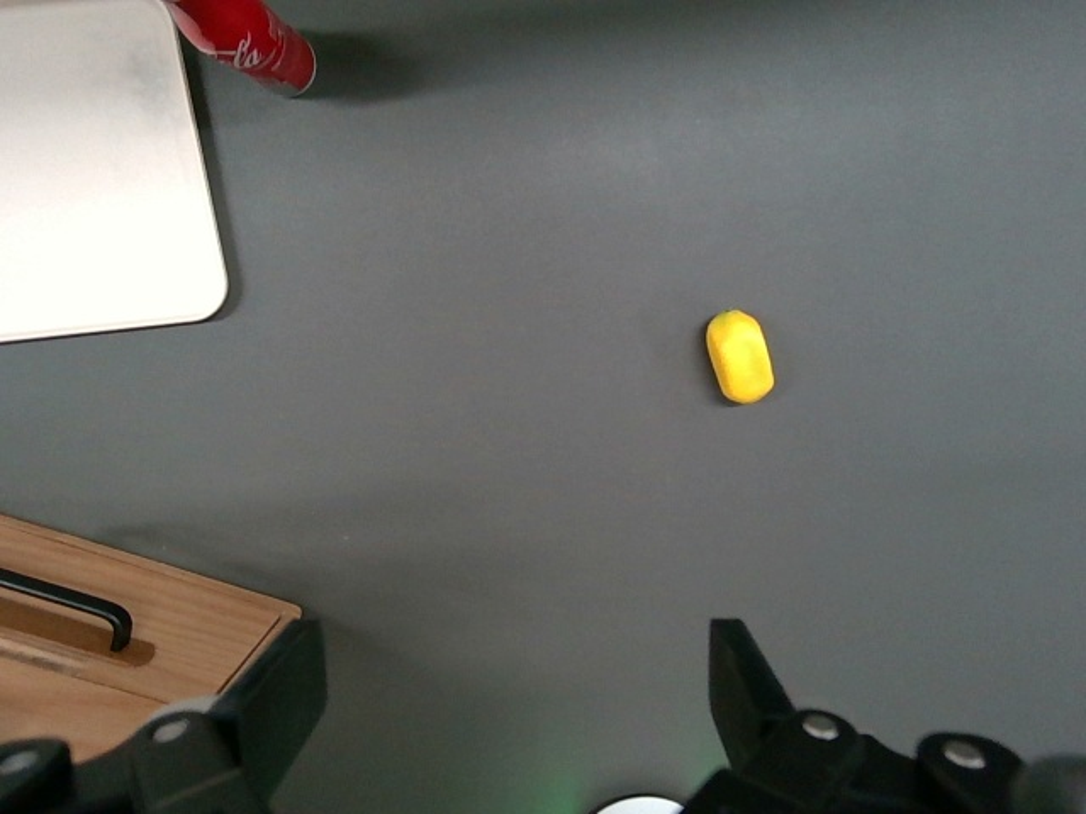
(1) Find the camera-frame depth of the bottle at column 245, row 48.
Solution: 42.3 cm
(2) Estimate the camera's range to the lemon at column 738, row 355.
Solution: 53.6 cm
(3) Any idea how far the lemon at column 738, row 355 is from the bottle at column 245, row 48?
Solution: 41.8 cm
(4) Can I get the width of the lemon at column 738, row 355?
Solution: 4.9 cm
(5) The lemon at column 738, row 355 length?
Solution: 8.0 cm
